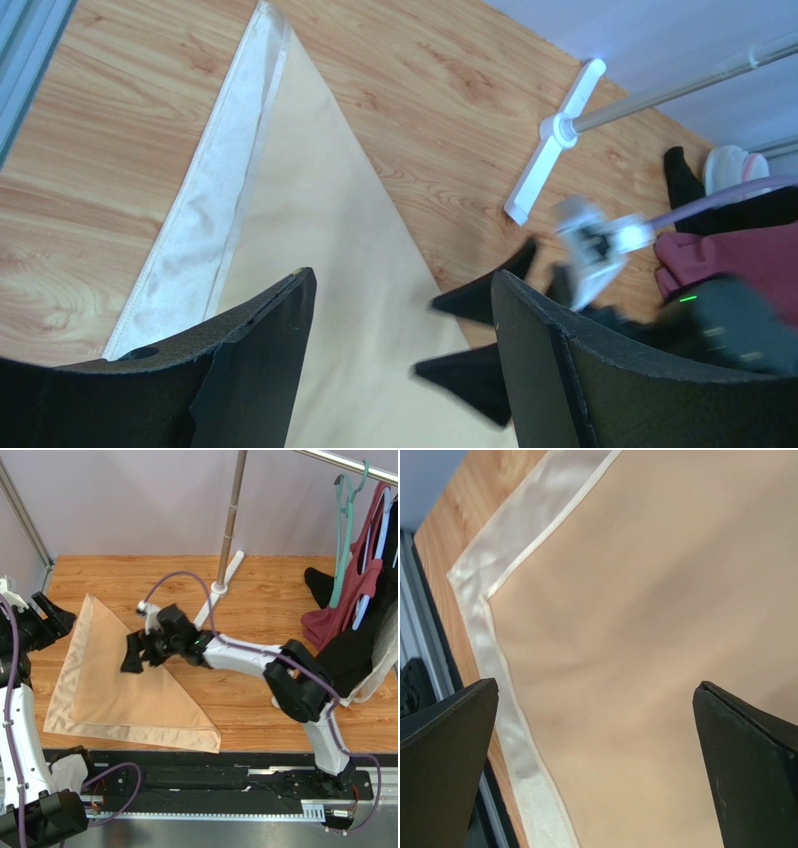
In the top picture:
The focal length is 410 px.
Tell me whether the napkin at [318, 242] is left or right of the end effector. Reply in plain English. Left.
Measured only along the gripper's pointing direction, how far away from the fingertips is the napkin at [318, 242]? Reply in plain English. 17.9 cm in the pointing direction.
